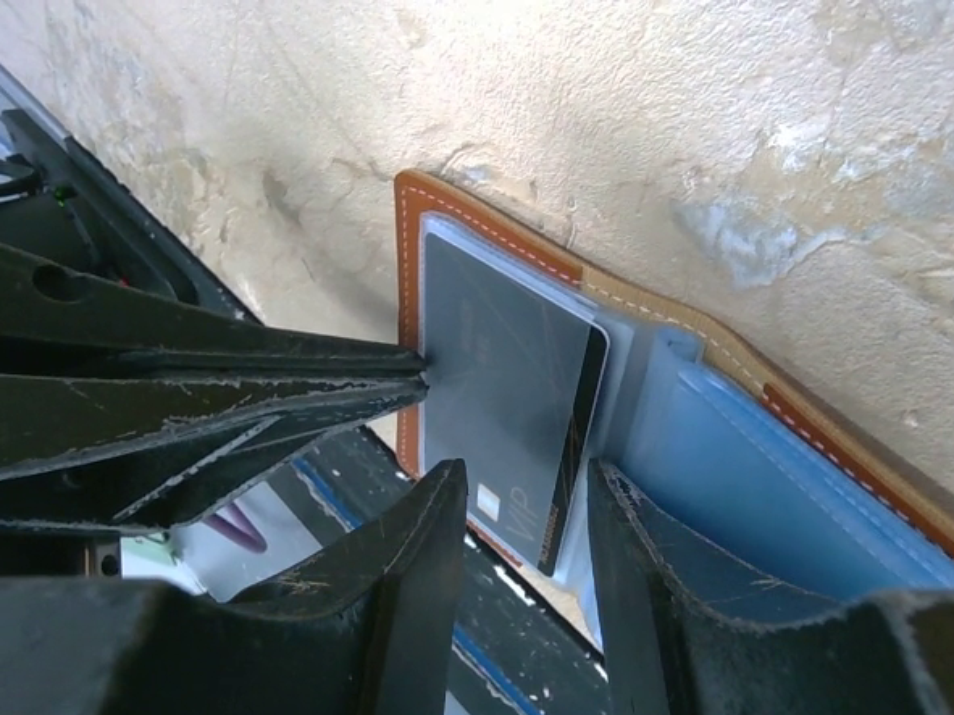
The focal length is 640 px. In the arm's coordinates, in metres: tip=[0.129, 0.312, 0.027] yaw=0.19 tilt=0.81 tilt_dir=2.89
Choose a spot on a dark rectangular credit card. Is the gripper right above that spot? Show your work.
Dark rectangular credit card: pixel (506, 378)
Where the gripper would land: (544, 459)
Offset right in the image ≈ -0.012 m
Offset up in the image ≈ 0.018 m
Image right, in the arm's axes = (cos(yaw), sin(yaw)) = (cos(0.19), sin(0.19)) = (0.982, 0.189)
Image up, in the arm's axes = (-sin(yaw), cos(yaw)) = (-0.189, 0.982)
Move = offset right × image right + offset up × image up = -0.012 × (0.982, 0.189) + 0.018 × (-0.189, 0.982) = (-0.015, 0.015) m
New position = tip + move = (0.129, 0.312) + (-0.015, 0.015) = (0.114, 0.327) m
Distance to move = √((-0.015)² + 0.015²) = 0.021 m
Lined up (within 0.02 m)? 0.021 ≥ 0.02, so no
